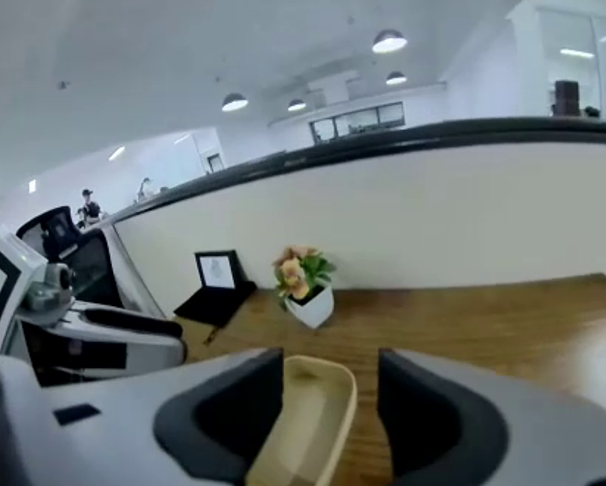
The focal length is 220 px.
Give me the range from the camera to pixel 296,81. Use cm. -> ~479.6 cm
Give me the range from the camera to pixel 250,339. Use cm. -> ~41.1 cm
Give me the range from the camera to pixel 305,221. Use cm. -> ~42.3 cm
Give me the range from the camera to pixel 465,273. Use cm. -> ~33.4 cm
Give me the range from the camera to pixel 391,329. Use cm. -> ~33.0 cm
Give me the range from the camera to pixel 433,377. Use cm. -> ~6.1 cm
